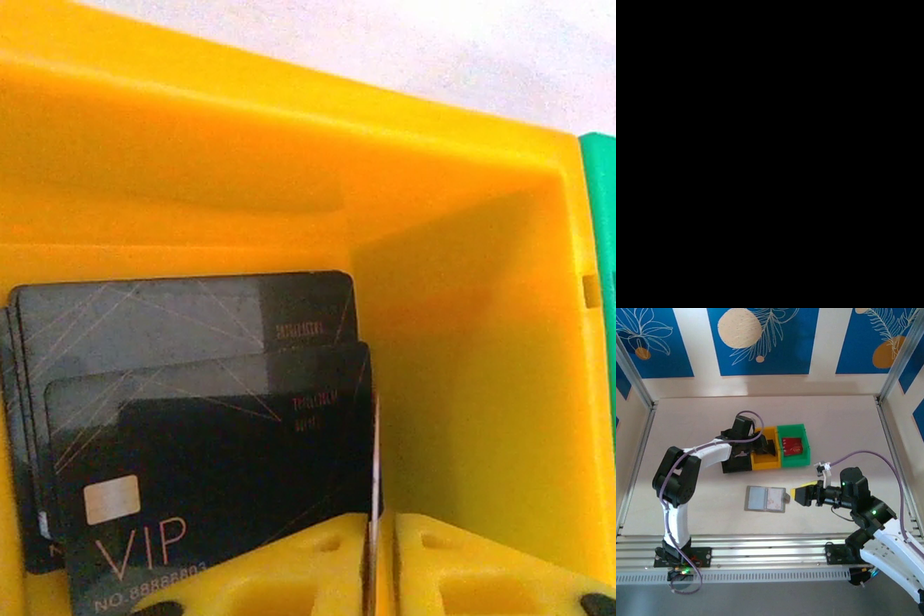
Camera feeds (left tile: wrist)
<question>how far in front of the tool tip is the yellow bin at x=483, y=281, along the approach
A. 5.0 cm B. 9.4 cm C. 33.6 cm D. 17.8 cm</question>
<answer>A. 5.0 cm</answer>
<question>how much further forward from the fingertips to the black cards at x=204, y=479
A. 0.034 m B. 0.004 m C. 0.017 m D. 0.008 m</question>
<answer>A. 0.034 m</answer>
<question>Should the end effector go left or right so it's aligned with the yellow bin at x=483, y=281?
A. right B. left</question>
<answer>A. right</answer>
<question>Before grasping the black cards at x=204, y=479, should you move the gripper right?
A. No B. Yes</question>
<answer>A. No</answer>
